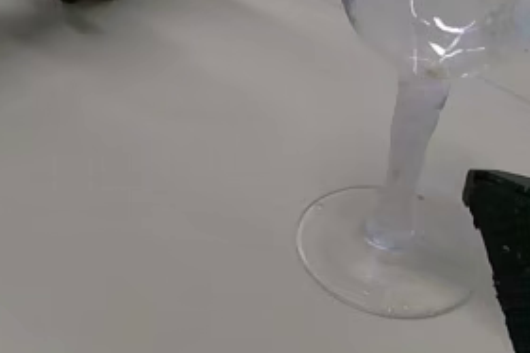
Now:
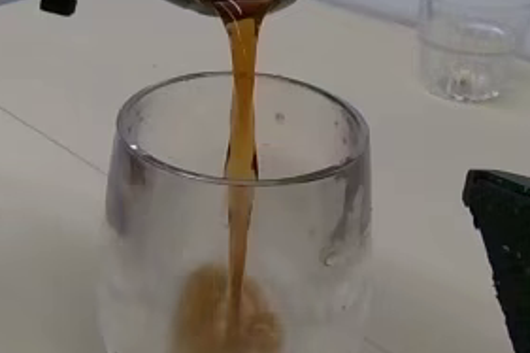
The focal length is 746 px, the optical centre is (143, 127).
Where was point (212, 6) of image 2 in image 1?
moved
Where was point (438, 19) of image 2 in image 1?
out of view
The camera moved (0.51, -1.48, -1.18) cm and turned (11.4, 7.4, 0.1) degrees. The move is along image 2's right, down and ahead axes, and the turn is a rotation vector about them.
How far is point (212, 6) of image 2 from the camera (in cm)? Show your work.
In image 1: it moved, so can't triangulate
Depth ≈ 18.5 cm
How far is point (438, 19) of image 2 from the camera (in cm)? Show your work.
In image 1: out of view, so can't triangulate
Depth ≈ 63.0 cm
